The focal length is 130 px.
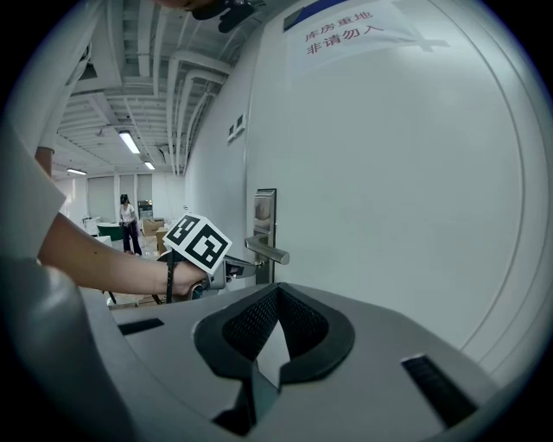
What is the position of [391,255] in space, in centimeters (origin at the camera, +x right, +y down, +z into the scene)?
(16.2, 5.4, 14.7)

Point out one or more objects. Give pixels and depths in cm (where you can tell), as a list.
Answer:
- person (127,223)
- handle (269,252): 23.8 cm

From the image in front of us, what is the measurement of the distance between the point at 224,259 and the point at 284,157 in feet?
0.78

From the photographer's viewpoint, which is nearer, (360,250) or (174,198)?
(360,250)

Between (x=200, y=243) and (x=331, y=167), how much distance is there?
241mm

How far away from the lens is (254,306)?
0.07 m

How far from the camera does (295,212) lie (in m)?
0.26

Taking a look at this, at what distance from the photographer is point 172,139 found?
5.946ft

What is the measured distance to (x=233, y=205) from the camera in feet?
2.12

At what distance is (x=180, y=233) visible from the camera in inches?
6.78

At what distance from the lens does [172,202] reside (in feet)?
13.17

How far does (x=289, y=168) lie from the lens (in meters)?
0.26

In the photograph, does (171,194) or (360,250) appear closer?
(360,250)

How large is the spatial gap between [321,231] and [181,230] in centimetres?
23.3

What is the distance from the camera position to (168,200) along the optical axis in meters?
3.93

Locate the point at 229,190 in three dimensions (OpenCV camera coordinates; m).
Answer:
(-0.269, -0.155, 0.692)

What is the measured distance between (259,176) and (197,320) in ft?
1.08

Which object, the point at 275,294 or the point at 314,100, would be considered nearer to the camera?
the point at 275,294
